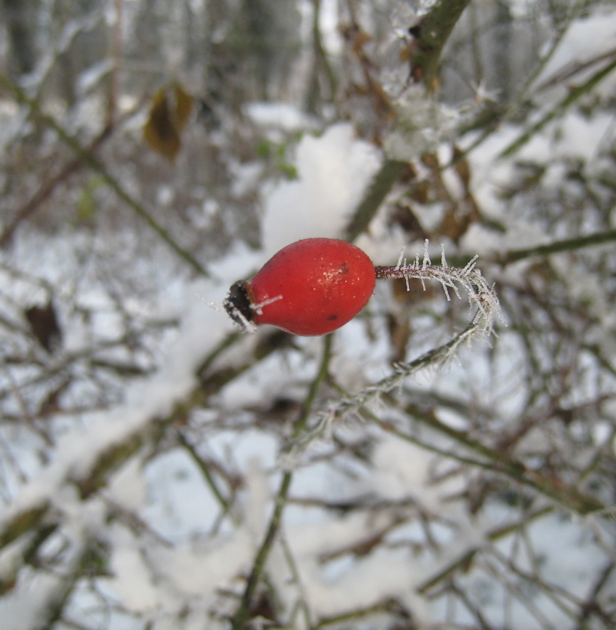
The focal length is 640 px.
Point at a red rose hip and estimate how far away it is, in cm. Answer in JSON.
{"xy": [306, 287], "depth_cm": 8.0}
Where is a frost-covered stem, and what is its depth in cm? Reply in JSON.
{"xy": [401, 375], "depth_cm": 9.9}
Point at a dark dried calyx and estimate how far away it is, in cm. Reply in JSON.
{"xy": [238, 303], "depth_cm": 8.5}
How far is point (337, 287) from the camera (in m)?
0.079
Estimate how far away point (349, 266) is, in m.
0.080
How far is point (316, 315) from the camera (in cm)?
8.0
